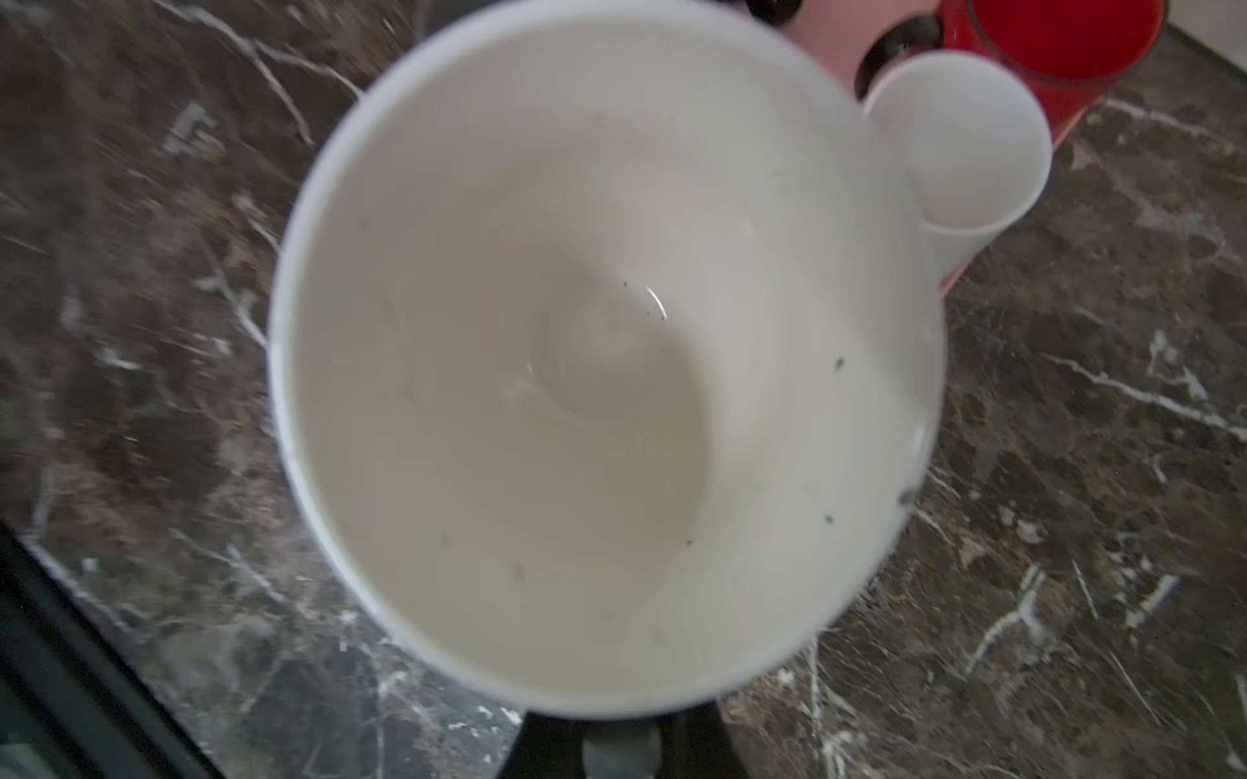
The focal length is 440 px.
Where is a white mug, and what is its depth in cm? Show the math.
Location: (955, 111)
Endpoints: (928, 53), (1005, 229)
Span in pixels = √((1005 - 928)² + (229 - 53)²) = 192 px
Actual span ≈ 8.0 cm
Depth = focal length × actual span / span in pixels = 440 × 8.0 / 192 = 18.3 cm
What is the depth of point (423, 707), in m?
0.247
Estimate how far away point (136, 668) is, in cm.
25.6
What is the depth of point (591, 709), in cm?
5.7
